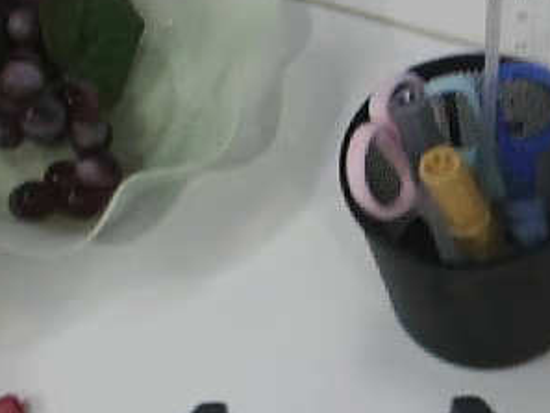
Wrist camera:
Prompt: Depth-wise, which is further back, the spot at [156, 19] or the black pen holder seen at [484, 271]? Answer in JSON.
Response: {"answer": "spot at [156, 19]"}

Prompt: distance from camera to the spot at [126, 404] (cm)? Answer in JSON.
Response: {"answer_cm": 38.6}

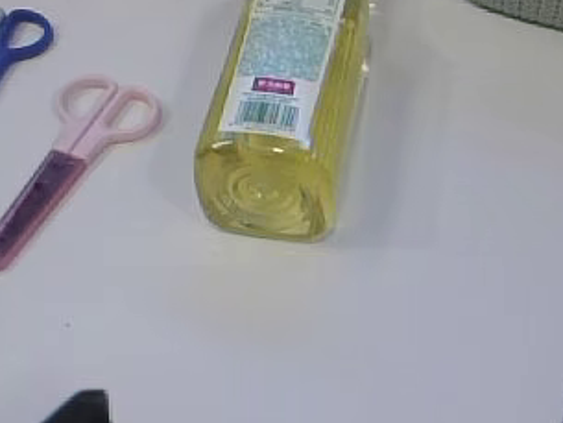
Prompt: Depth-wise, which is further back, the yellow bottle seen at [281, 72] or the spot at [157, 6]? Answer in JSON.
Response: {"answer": "spot at [157, 6]"}

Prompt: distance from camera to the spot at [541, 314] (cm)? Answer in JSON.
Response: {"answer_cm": 38.8}

